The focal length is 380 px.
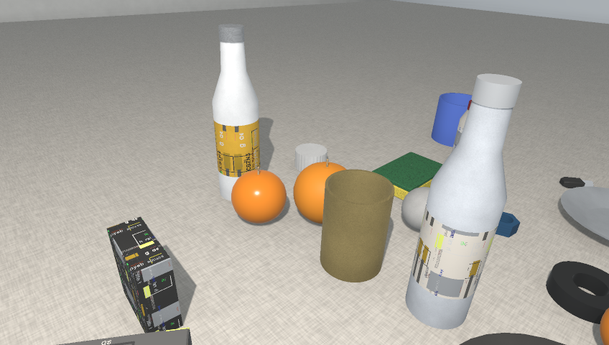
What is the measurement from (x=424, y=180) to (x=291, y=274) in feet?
0.85

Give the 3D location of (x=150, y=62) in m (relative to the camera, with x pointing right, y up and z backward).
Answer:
(-0.496, 0.352, -1.222)

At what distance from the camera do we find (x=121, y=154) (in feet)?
2.14

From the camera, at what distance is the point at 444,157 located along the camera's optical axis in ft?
2.26

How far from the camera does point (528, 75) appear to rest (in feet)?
4.06

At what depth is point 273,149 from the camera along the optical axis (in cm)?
69.4

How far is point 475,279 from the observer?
0.34 meters

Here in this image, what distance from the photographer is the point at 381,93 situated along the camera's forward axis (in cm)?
101.3

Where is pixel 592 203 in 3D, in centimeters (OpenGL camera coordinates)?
(41.9, -4.5, -55.2)

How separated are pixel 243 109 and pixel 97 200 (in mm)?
249

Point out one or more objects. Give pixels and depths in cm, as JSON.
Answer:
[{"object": "mug", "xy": [355, 224], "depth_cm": 37.3}, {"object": "sponge", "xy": [409, 172], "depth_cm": 58.0}, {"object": "cap", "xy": [309, 155], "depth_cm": 60.8}]

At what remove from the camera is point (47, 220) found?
19.19 inches

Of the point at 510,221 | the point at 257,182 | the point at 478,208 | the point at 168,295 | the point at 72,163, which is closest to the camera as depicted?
the point at 478,208

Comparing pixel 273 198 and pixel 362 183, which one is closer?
pixel 362 183

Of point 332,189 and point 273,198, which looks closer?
point 332,189

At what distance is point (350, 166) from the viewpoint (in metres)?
0.64

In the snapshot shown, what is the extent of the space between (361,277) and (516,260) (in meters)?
0.20

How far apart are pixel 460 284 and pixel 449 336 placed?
5.8cm
